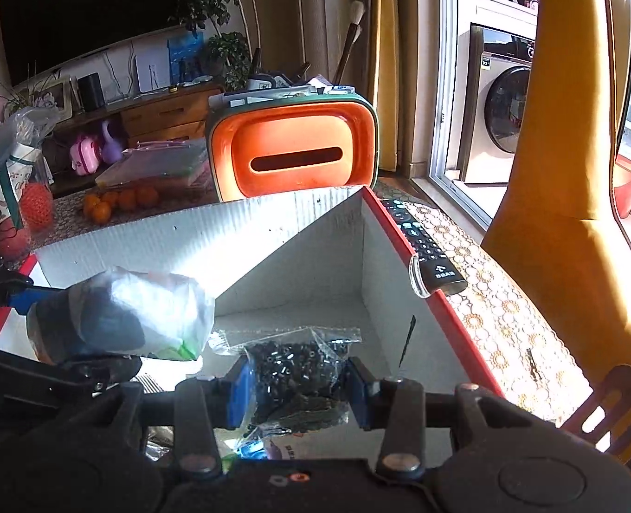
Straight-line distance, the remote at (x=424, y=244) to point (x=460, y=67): 135.6 centimeters.
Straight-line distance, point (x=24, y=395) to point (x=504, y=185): 197.2 centimeters.
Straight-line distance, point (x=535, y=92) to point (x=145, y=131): 160.4 centimeters.
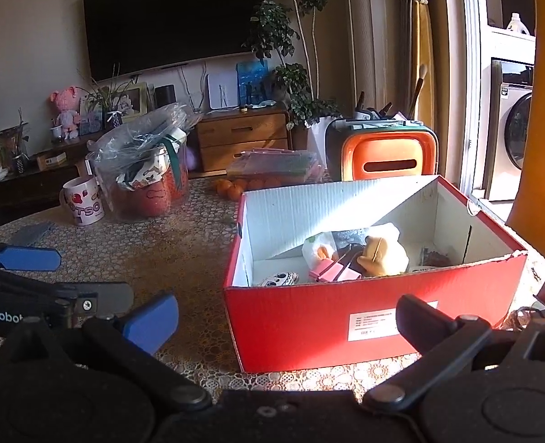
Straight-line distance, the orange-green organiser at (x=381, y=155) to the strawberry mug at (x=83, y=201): 60.8 centimeters.
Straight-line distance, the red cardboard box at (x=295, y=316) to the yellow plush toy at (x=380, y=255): 13.1 centimeters.
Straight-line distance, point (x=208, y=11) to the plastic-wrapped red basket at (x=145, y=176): 161.0 centimeters.
